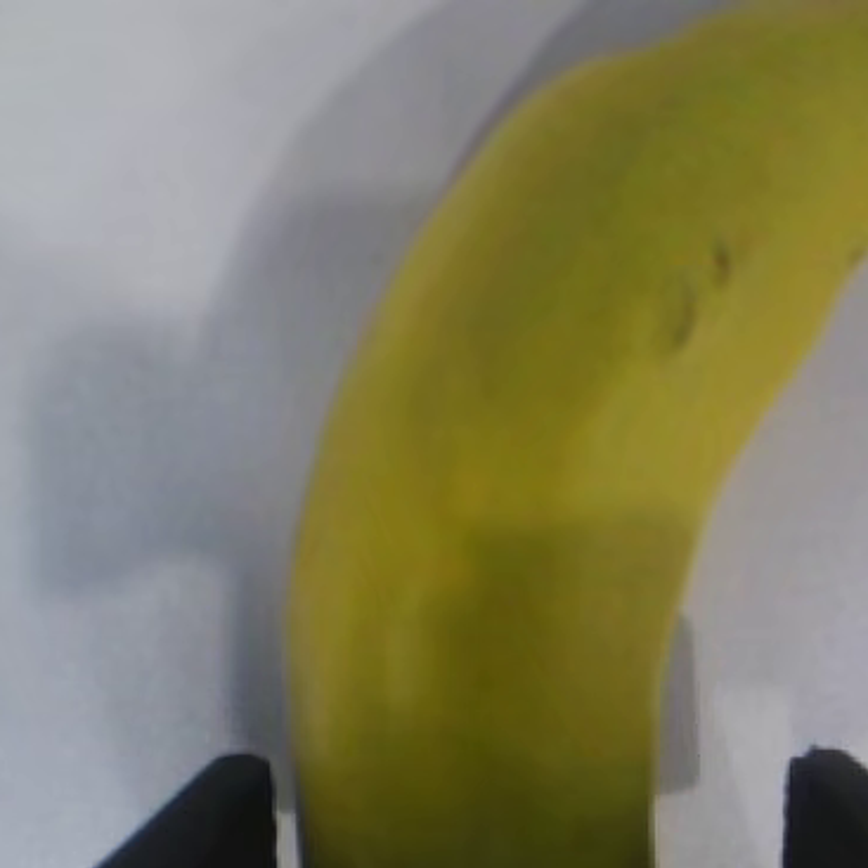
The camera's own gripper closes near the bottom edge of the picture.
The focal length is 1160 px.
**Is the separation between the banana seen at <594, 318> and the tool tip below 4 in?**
Yes.

